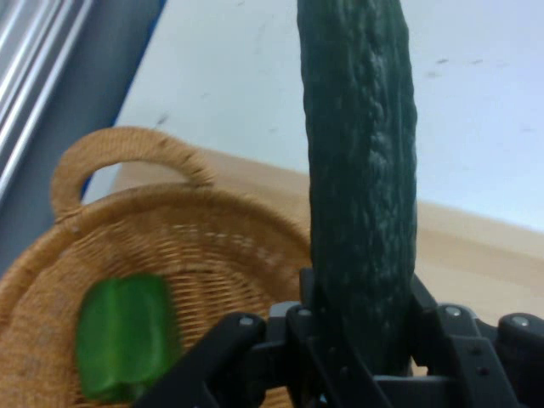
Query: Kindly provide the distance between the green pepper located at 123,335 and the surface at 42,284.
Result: 7.3 cm
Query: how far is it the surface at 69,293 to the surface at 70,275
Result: 1.3 cm
